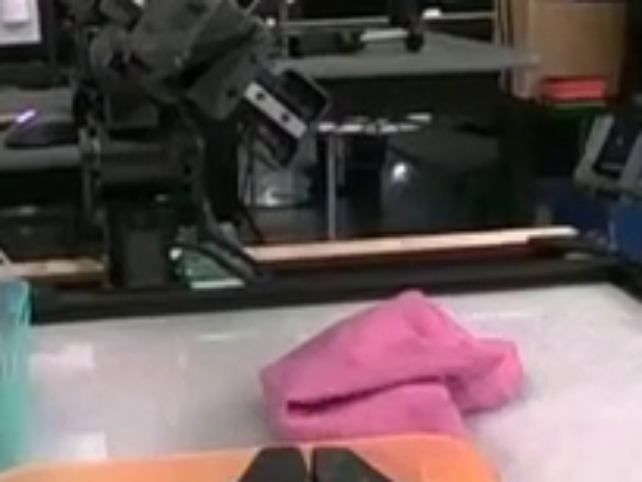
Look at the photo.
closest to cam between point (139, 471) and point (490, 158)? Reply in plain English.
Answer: Of point (139, 471) and point (490, 158), the shallower in depth is point (139, 471).
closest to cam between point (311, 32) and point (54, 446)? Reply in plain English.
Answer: Of point (311, 32) and point (54, 446), the shallower in depth is point (54, 446).
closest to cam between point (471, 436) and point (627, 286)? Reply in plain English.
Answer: Of point (471, 436) and point (627, 286), the shallower in depth is point (471, 436).
